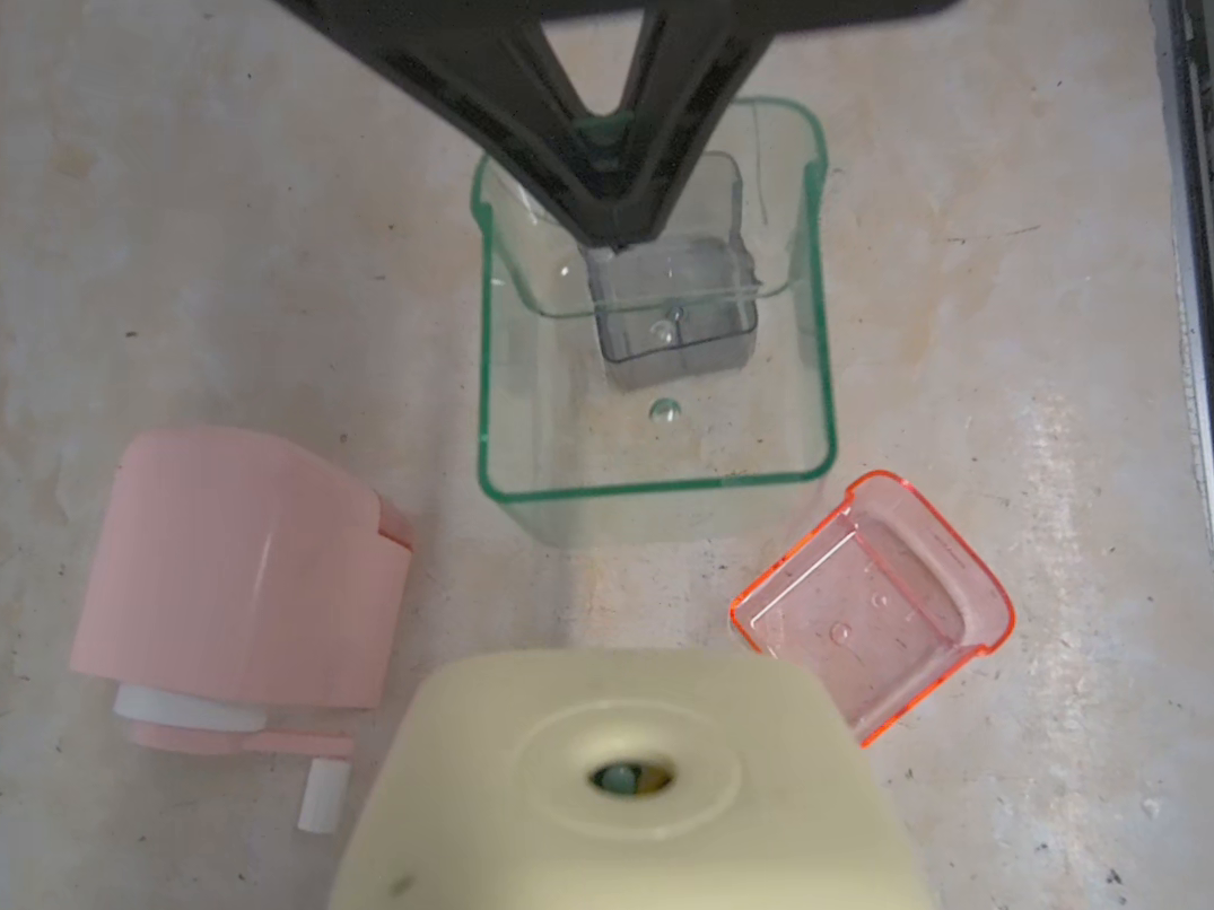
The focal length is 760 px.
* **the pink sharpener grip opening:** 7.9 centimeters
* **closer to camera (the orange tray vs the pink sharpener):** the pink sharpener
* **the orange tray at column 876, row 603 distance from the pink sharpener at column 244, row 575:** 17.3 centimeters
